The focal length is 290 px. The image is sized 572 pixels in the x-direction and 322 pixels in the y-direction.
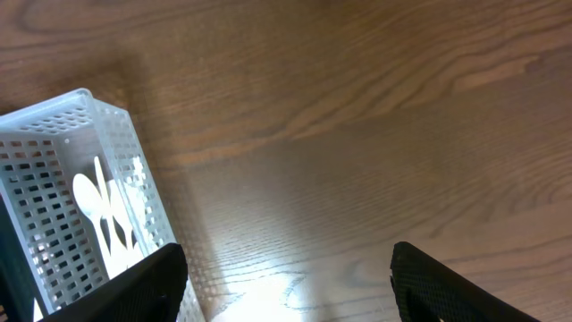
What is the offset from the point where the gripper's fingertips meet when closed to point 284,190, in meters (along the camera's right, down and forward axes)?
(0.002, 0.007, 0.291)

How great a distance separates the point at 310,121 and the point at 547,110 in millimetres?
313

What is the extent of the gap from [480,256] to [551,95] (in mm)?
232

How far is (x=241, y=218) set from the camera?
1.274 feet

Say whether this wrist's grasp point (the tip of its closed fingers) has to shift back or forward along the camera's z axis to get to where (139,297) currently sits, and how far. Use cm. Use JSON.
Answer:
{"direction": "back", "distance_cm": 2.7}

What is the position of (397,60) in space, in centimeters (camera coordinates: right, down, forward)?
(14.8, -12.9, 37.6)

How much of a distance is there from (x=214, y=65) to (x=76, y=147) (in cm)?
21.2

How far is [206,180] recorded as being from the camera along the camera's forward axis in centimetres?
38.6

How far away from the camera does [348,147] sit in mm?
383

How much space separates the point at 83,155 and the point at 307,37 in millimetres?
332

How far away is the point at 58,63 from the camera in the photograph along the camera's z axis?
14.87 inches

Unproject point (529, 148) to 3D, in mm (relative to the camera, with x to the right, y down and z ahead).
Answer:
(327, -14, 382)

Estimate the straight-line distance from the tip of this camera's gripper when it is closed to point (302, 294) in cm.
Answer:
33.6

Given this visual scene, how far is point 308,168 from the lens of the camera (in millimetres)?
384

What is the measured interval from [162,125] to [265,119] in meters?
0.137

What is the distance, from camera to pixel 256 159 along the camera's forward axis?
1.259 ft

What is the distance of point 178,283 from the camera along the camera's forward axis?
3.57 inches

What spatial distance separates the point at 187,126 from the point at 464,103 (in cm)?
36.6

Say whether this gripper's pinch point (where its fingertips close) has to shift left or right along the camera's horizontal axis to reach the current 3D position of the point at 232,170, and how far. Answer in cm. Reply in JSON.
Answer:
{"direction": "left", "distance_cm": 6.7}

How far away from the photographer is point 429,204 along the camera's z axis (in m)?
0.387

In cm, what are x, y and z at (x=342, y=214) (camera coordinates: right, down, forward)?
(7.9, 7.3, 38.8)

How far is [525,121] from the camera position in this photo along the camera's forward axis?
380 mm
